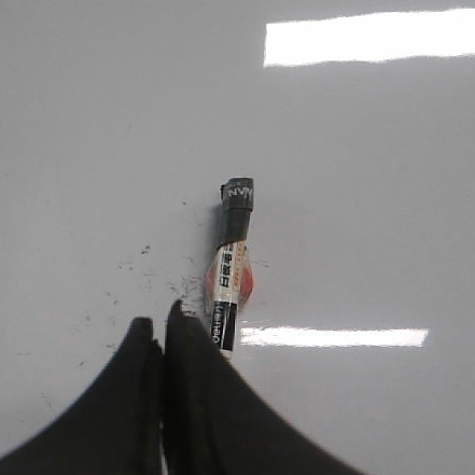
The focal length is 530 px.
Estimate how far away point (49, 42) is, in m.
0.401
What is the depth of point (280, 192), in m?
0.353
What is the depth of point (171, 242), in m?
0.350
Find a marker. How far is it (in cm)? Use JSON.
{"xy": [228, 275], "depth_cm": 31.5}
